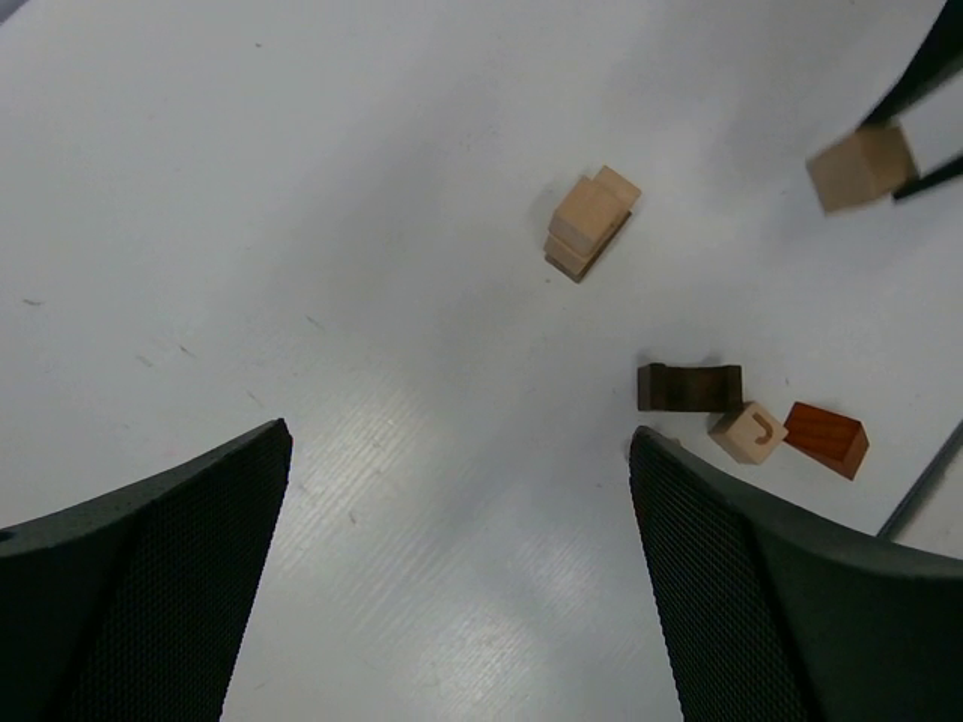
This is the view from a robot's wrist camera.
If this photo were rotated a quarter turn clockwise, which part would the reddish-brown block at column 831, row 436 end up in, top or bottom?
bottom
Sweeping left in the camera image, does the gripper travel away from or toward the tan cube at column 750, row 432?
away from
